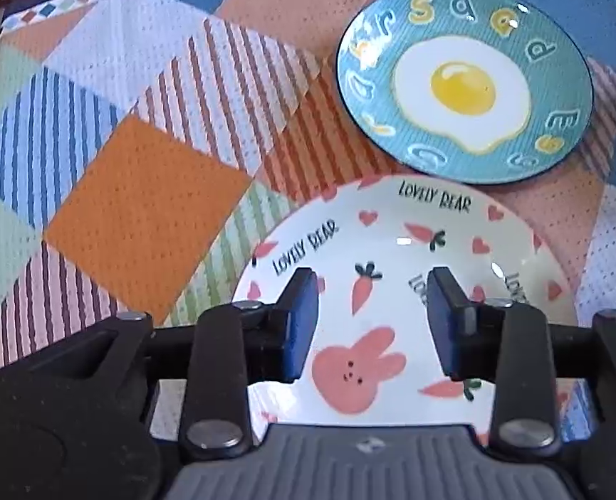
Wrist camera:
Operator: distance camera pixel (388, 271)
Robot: 32.0 cm or so.
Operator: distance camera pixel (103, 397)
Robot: 7.1 cm or so.
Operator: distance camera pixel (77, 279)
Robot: 35.3 cm or so.
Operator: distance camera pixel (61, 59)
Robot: 43.3 cm or so.
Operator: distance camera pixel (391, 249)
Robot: 32.6 cm or so.
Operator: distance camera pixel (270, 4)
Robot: 43.9 cm or so.
